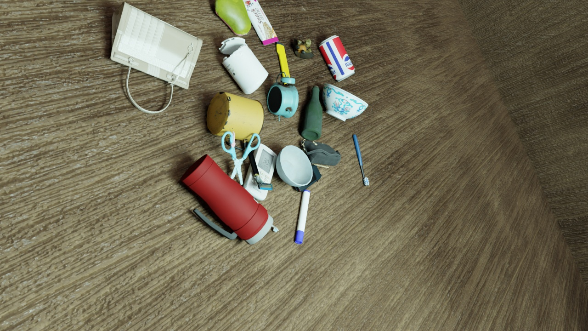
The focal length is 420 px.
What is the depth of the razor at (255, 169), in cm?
96.8
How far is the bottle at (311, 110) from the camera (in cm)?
119.2
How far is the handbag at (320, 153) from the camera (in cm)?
115.3
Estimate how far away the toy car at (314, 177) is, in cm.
110.5
